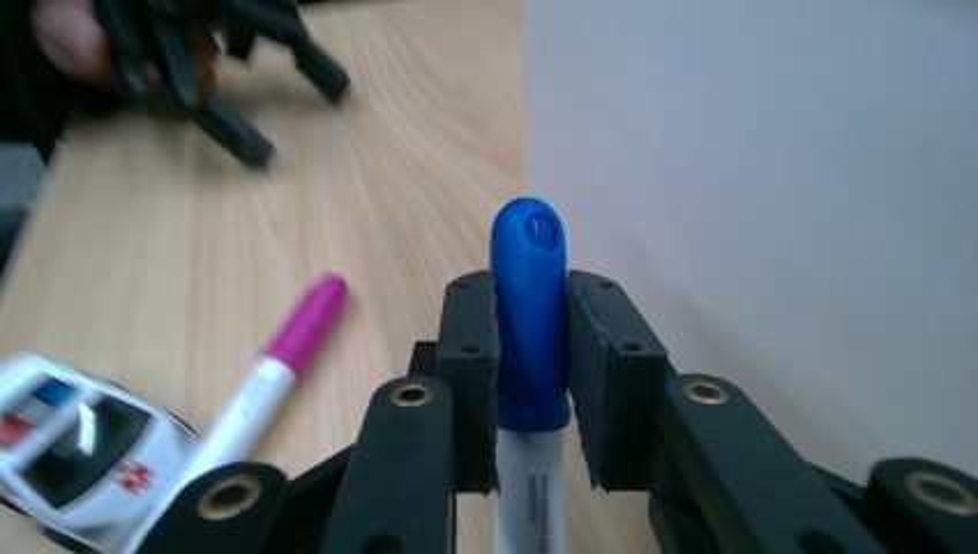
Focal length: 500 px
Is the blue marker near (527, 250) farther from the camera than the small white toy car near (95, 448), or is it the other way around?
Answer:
the small white toy car
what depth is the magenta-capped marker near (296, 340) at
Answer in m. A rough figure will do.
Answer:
0.19 m
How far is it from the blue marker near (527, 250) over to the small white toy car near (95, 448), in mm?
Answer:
141 mm
